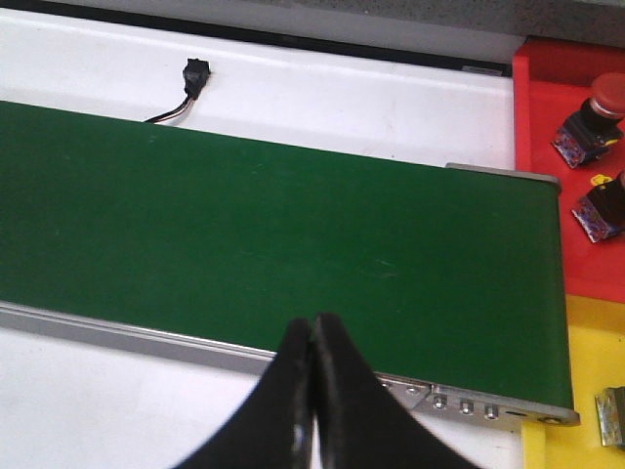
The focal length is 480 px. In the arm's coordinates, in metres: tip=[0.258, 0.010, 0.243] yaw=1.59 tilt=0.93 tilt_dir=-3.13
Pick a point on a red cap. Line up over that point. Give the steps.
Red cap: pixel (608, 85)
Going straight down, the gripper lands at: (319, 451)
Error right in the picture ≈ 0.221 m
Error up in the picture ≈ 0.243 m
Picture right, in the arm's axes = (cos(yaw), sin(yaw)) = (cos(1.59), sin(1.59)) = (-0.019, 1.000)
Picture up, in the arm's axes = (-sin(yaw), cos(yaw)) = (-1.000, -0.019)
Move = error right · picture right + error up · picture up = 0.221 · (-0.019, 1.000) + 0.243 · (-1.000, -0.019) = (-0.247, 0.216) m
New position = tip + move = (0.258, 0.010) + (-0.247, 0.216) = (0.011, 0.226) m
Length of the move = √((-0.247)² + 0.216²) = 0.328 m
Lined up before moving (within 0.02 m)? 0.328 ≥ 0.02, so no
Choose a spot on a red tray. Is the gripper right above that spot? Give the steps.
Red tray: pixel (557, 72)
Going straight down, the gripper lands at: (319, 451)
Error right in the picture ≈ 0.229 m
Error up in the picture ≈ 0.325 m
Picture right, in the arm's axes = (cos(yaw), sin(yaw)) = (cos(1.59), sin(1.59)) = (-0.019, 1.000)
Picture up, in the arm's axes = (-sin(yaw), cos(yaw)) = (-1.000, -0.019)
Move = error right · picture right + error up · picture up = 0.229 · (-0.019, 1.000) + 0.325 · (-1.000, -0.019) = (-0.329, 0.223) m
New position = tip + move = (0.258, 0.010) + (-0.329, 0.223) = (-0.071, 0.233) m
Length of the move = √((-0.329)² + 0.223²) = 0.397 m
Lined up (within 0.02 m)? 0.397 ≥ 0.02, so no
